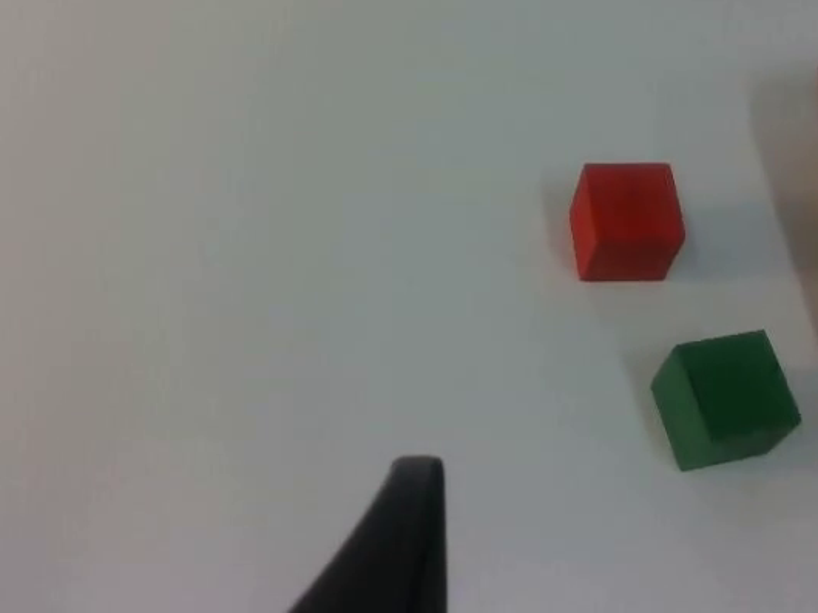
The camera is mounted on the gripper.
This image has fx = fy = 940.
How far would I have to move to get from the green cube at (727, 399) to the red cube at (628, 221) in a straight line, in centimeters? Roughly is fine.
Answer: 11
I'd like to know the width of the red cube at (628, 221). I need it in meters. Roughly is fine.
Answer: 0.06
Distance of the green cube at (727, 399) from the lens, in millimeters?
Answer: 457
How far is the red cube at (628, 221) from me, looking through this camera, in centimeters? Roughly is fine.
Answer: 50
